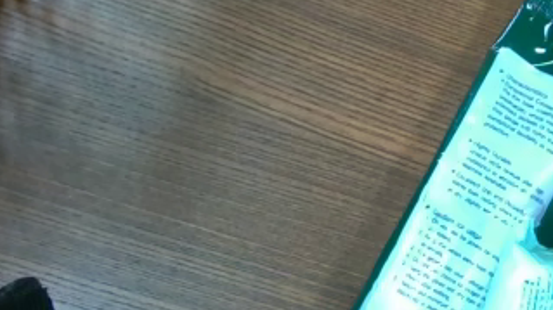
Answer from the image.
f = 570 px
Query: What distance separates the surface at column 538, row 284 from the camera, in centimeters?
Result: About 20.6 centimeters.
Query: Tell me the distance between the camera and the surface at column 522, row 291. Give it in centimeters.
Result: About 20.8 centimeters.
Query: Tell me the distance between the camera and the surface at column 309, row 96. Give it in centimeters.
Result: About 25.5 centimeters.
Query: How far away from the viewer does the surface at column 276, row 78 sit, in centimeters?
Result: About 25.7 centimeters.
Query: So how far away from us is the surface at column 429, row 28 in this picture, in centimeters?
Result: About 25.0 centimeters.
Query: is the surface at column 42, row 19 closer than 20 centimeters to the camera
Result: No.
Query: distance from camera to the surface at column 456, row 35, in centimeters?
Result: About 24.9 centimeters.
